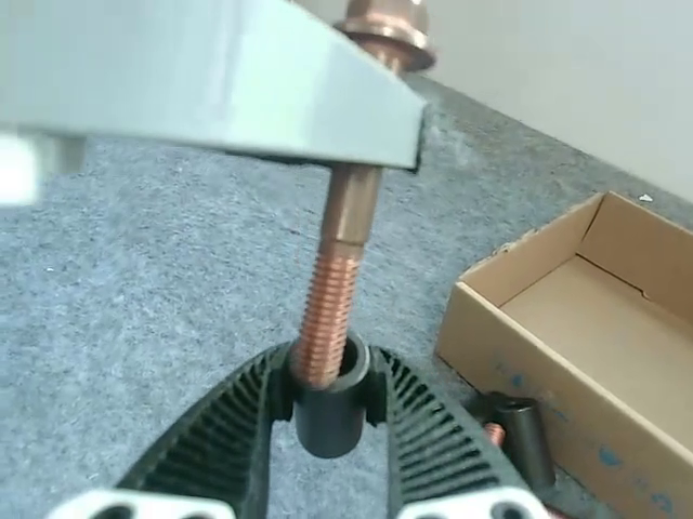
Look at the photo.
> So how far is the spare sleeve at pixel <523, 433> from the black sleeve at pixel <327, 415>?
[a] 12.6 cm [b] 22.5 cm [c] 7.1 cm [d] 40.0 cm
a
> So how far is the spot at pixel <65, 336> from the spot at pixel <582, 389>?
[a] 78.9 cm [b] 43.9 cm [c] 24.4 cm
c
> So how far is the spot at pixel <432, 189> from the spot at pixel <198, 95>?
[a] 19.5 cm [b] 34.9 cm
b
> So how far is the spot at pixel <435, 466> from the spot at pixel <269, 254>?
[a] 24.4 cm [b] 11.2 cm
a
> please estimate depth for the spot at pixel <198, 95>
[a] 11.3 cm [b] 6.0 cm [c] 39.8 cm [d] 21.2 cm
b
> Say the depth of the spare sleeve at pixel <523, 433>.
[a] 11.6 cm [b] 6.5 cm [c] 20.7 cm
c
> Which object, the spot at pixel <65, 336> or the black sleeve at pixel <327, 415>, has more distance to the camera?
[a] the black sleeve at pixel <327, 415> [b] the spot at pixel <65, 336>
b
